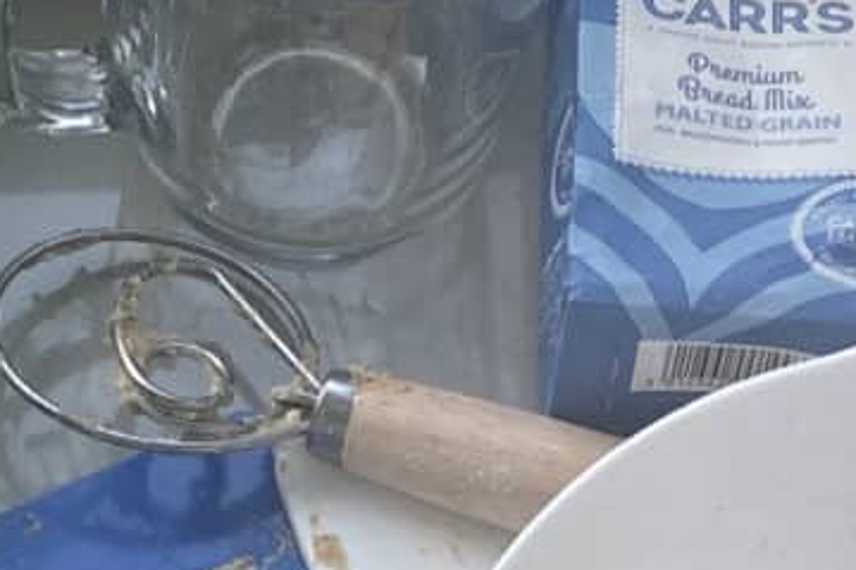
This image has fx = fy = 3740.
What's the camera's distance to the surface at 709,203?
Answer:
About 35.0 inches.
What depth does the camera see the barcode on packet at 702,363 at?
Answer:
About 35.4 inches.
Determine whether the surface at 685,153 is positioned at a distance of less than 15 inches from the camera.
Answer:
Nope.
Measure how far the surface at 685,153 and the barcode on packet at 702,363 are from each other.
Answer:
About 2.0 inches.
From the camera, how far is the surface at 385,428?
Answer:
About 35.5 inches.
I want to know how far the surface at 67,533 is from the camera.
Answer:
About 36.4 inches.
